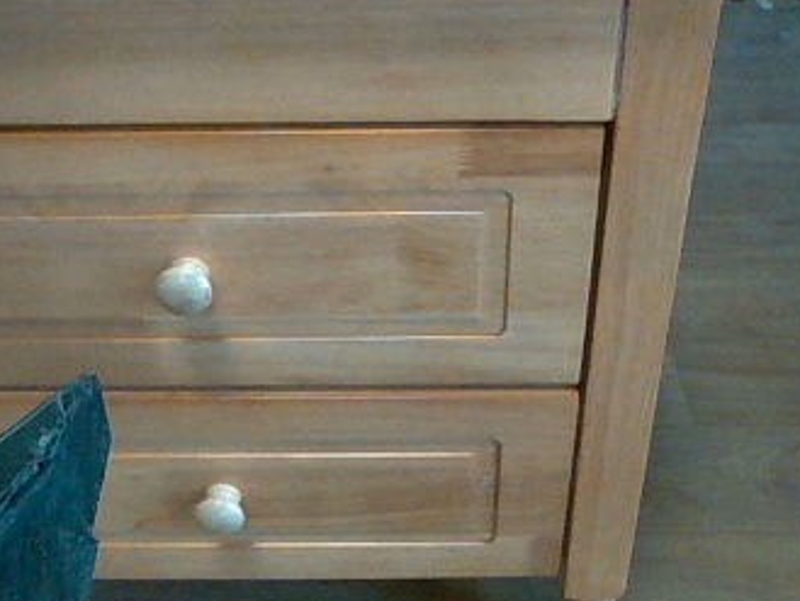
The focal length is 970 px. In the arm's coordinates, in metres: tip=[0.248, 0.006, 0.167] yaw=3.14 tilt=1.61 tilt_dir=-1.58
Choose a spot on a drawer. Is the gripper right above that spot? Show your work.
Drawer: pixel (361, 256)
Where the gripper would land: below the image
Offset right in the image ≈ -0.033 m
Offset up in the image ≈ 0.292 m
Image right, in the arm's axes = (cos(yaw), sin(yaw)) = (cos(3.14), sin(3.14)) = (-1.000, 0.002)
Image up, in the arm's axes = (-sin(yaw), cos(yaw)) = (-0.002, -1.000)
Move = offset right * image right + offset up * image up = -0.033 * (-1.000, 0.002) + 0.292 * (-0.002, -1.000) = (0.032, -0.292) m
New position = tip + move = (0.248, 0.006) + (0.032, -0.292) = (0.280, -0.286) m
Length of the move = sqrt(0.032^2 + (-0.292)^2) = 0.294 m
Lined up (within 0.02 m)? 0.294 >= 0.02, so no
